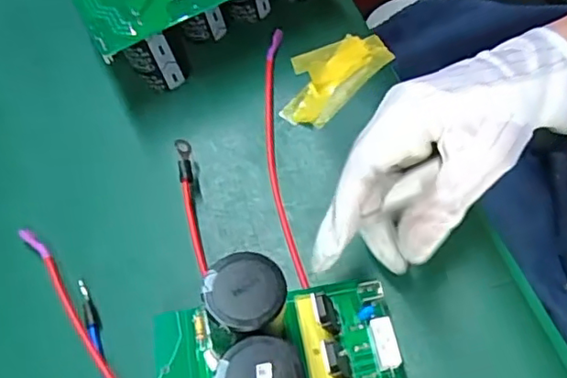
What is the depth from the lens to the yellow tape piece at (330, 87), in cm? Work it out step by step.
Opposite edges: (285, 120), (376, 35)
True span parallel to the image plane: about 8.5 cm
Apparent span = sqrt((376 - 285)^2 + (120 - 35)^2) = 125 px
Focal length: about 590 px
Distance from the camera = focal length * true span / apparent span = 590 * 8.5 / 125 = 40.1 cm
